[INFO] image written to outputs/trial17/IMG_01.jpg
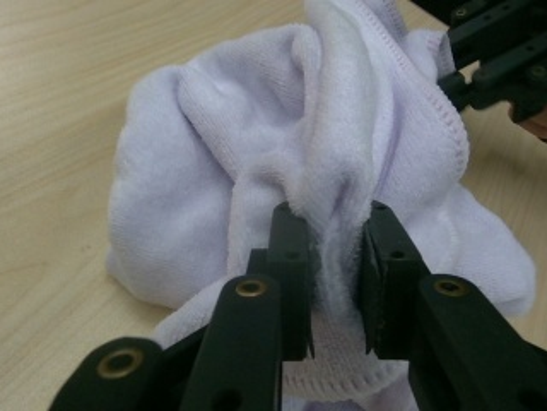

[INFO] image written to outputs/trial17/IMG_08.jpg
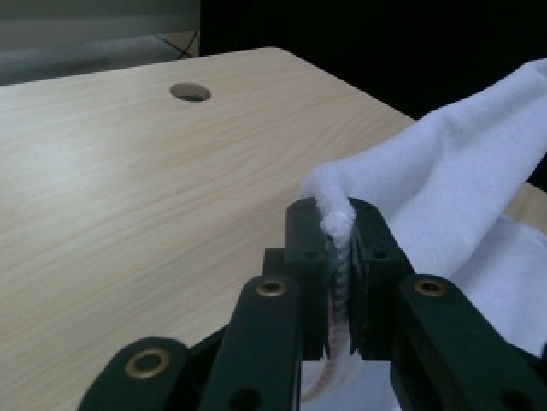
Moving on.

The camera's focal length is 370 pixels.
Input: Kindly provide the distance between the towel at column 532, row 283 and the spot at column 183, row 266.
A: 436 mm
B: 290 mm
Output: B
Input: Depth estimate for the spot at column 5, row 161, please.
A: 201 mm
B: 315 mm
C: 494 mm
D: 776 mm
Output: B
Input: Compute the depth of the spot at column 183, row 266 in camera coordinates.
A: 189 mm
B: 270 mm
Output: B
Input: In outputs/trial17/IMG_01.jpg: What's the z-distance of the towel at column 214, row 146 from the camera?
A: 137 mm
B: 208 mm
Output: A
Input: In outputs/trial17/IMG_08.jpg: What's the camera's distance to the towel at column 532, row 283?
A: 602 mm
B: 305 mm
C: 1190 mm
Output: B
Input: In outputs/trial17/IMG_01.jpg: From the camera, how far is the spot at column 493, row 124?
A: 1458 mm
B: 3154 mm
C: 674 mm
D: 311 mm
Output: D
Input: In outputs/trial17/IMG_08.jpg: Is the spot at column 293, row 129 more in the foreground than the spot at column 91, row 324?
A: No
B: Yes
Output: A
